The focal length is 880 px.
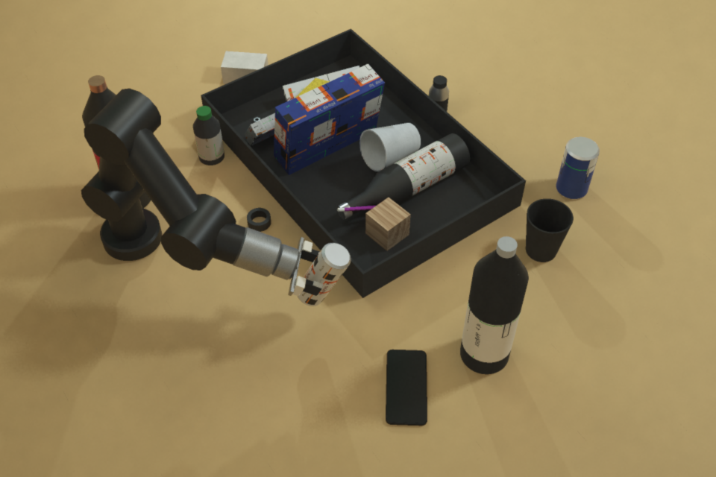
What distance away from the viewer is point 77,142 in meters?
1.921

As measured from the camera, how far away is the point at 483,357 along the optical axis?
1.511m

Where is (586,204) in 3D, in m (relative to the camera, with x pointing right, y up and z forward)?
(0.470, 0.070, 1.807)

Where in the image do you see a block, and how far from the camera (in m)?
(241, 64), 2.012 m

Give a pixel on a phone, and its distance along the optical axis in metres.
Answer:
(406,387), 1.525 metres

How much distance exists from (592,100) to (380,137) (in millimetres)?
563

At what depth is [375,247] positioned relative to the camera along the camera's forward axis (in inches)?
68.13

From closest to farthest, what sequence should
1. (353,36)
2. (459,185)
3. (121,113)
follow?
(121,113) < (459,185) < (353,36)

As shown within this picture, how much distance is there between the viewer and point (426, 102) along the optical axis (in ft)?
6.292

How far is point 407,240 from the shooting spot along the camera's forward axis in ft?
5.717

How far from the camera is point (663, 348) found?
1587 millimetres

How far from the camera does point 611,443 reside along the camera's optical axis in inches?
57.78

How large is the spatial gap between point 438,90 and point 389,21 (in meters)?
0.379

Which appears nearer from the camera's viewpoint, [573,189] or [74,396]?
[74,396]

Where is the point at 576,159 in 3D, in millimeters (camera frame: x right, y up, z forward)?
(430, 155, 1728)

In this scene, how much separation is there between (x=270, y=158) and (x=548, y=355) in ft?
2.372

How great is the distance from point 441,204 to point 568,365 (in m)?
0.431

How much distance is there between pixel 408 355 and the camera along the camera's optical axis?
1568 mm

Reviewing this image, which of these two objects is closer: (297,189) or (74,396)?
(74,396)
